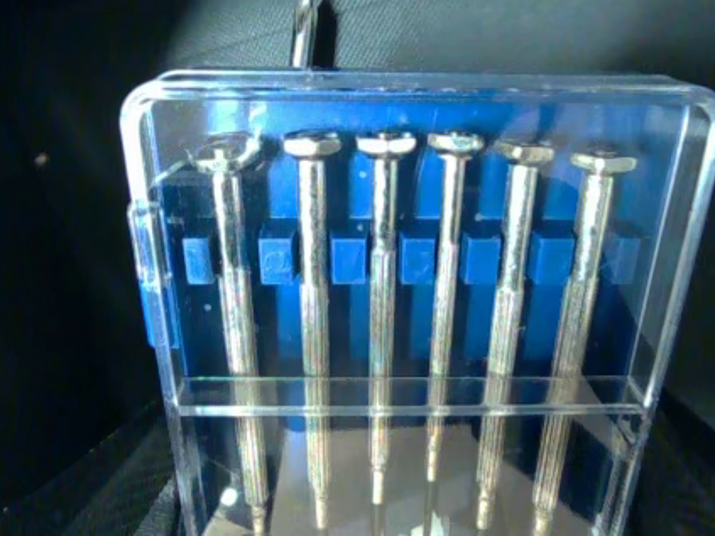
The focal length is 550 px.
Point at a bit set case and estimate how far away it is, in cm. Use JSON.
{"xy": [416, 232], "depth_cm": 6.8}
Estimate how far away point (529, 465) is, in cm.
8.0
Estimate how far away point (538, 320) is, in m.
0.074
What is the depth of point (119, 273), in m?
0.128
